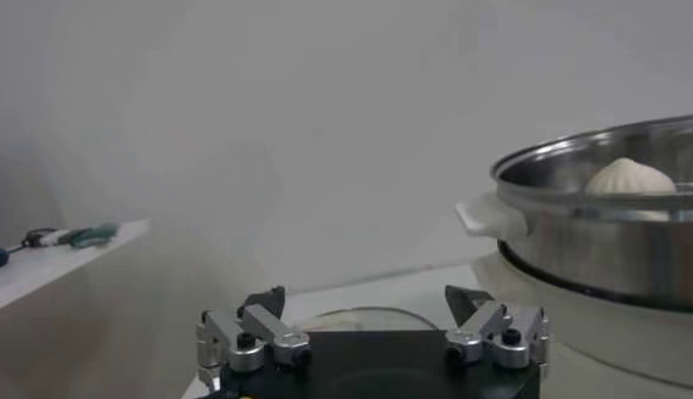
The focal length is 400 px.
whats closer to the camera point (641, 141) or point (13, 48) point (641, 141)
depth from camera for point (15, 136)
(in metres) 0.724
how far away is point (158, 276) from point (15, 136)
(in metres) 0.363
